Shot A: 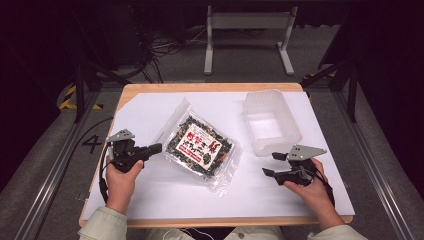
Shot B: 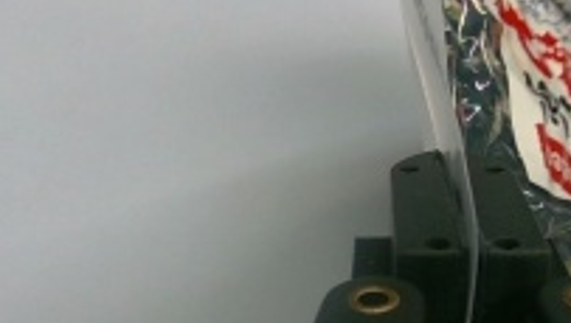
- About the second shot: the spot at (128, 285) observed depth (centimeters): 18.9
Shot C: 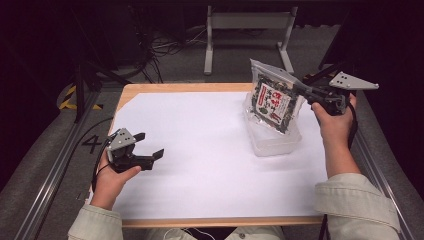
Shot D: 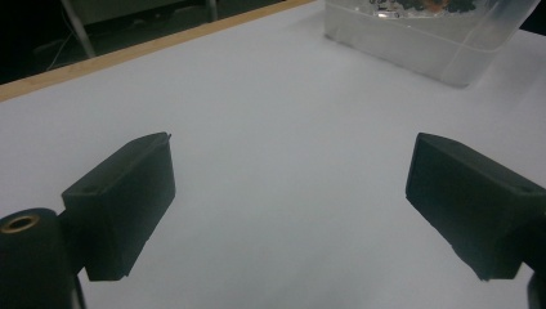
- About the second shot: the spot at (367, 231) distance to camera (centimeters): 22.2
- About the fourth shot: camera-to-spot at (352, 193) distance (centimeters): 22.6
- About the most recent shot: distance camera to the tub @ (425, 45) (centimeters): 33.3
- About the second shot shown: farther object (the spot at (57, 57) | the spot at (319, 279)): spot at (57, 57)
